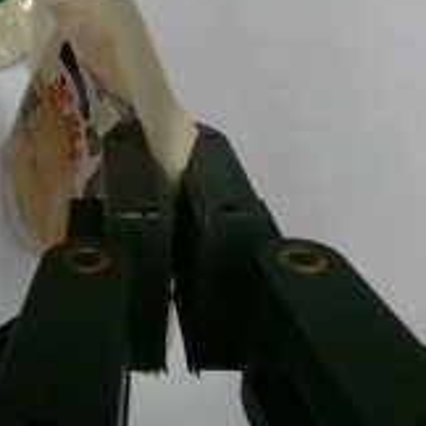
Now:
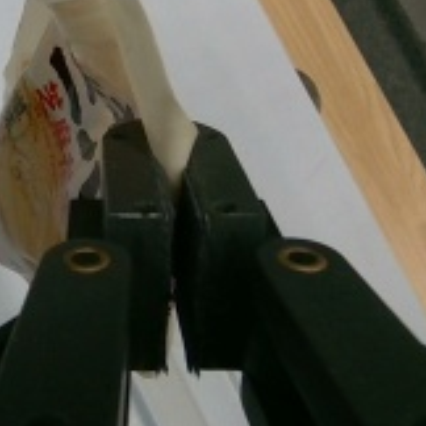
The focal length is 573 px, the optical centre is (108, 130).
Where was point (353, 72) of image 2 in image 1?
out of view
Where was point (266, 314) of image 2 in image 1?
on the gripper
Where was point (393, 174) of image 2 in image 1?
out of view
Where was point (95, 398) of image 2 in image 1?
on the gripper
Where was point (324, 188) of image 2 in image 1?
out of view
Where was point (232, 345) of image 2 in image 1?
on the gripper
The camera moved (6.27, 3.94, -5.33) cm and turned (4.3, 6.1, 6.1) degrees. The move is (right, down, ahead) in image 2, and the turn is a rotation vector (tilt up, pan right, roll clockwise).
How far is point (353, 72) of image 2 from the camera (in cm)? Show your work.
In image 1: out of view, so can't triangulate
Depth ≈ 46.8 cm
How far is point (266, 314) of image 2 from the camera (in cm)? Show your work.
In image 1: it moves with the camera, so can't triangulate
Depth ≈ 6.6 cm
